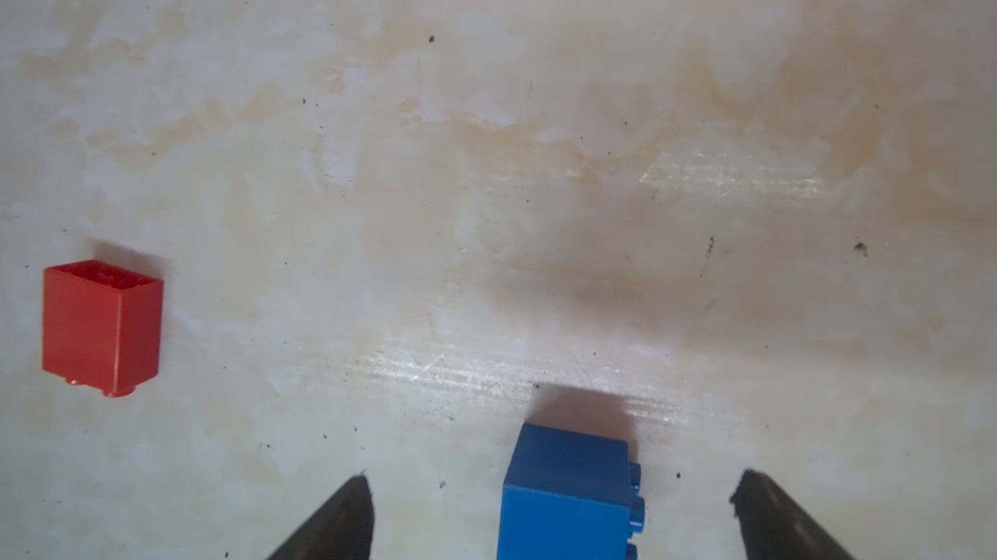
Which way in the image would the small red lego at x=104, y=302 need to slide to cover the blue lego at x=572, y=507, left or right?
right

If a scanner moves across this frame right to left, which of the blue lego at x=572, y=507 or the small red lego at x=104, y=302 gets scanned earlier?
the blue lego

